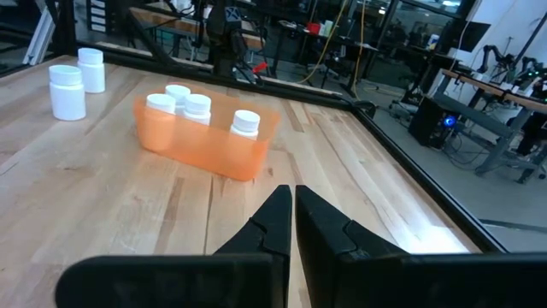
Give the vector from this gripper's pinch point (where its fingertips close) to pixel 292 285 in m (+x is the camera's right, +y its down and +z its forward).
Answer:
(0.010, 0.104, 0.146)

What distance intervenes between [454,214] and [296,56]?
3911mm

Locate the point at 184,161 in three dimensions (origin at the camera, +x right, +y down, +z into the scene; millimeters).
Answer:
(-118, 12, 381)

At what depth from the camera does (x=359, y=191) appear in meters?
0.423

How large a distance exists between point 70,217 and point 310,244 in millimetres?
269

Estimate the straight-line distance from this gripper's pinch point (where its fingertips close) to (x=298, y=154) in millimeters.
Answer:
375

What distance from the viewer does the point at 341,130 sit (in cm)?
63.1

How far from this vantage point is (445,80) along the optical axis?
343.4 cm

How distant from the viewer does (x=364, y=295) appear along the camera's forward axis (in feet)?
0.160

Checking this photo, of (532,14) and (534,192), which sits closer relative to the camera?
(534,192)

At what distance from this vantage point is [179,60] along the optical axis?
2.536ft

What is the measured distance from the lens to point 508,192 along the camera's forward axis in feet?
8.477

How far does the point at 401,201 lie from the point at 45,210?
0.446m

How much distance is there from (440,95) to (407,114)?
0.451 metres

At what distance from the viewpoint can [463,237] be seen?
38.3 cm

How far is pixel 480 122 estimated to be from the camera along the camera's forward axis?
288.7 cm

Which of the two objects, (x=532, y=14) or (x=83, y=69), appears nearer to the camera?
(x=83, y=69)

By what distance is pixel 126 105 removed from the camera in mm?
485

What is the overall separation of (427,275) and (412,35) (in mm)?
4934

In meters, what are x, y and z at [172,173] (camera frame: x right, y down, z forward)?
(-0.125, 0.027, 0.353)

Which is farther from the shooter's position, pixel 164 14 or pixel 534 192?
pixel 534 192

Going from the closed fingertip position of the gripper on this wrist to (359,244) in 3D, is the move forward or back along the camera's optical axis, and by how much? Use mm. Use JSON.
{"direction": "back", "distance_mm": 47}

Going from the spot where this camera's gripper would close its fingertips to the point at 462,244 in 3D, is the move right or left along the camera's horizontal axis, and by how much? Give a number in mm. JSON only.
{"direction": "right", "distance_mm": 246}

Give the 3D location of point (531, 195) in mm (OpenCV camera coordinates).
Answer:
(2491, 415, 2632)

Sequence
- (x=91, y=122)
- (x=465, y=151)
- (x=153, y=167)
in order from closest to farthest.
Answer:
1. (x=153, y=167)
2. (x=91, y=122)
3. (x=465, y=151)

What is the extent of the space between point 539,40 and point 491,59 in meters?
0.413

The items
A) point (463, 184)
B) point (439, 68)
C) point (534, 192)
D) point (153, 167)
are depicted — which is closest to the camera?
point (153, 167)
